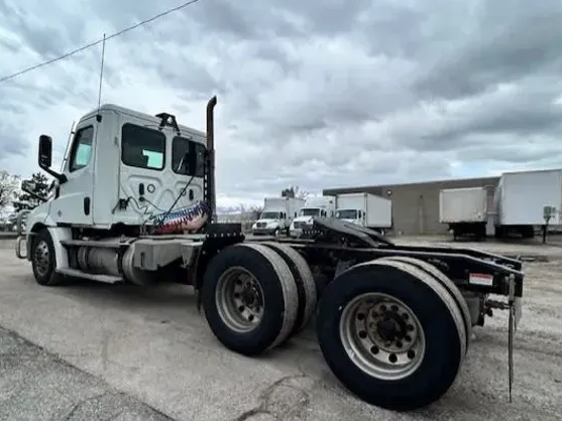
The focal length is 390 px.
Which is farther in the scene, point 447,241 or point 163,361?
point 447,241

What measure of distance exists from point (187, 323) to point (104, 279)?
1.52 m

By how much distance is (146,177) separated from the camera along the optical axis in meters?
5.94

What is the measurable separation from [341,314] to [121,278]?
11.9ft

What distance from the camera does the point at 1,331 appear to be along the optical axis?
153 inches

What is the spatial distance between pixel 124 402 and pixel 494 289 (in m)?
2.71

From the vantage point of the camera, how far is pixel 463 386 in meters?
2.97

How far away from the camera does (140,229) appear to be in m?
5.84

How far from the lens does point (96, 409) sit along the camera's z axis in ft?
7.86

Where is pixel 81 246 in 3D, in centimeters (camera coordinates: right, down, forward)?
(-319, 57, 611)

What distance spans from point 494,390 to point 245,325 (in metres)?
2.05

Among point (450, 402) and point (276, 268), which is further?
point (276, 268)

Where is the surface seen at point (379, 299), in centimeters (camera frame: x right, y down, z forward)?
(69, 63, 275)

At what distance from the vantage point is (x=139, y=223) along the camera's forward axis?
5.84m

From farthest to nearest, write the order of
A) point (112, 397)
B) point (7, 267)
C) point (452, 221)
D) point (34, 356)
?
point (452, 221)
point (7, 267)
point (34, 356)
point (112, 397)

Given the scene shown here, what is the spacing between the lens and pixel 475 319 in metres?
3.17

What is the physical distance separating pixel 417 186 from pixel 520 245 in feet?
66.6

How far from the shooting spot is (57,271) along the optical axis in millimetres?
6256

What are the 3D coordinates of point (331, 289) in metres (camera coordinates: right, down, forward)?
(0.37, 0.59, 2.89)

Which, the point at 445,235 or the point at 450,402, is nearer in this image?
the point at 450,402

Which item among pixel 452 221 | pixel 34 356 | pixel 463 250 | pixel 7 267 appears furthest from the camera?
pixel 452 221

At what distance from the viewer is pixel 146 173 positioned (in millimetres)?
5940

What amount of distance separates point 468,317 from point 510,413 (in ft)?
2.13
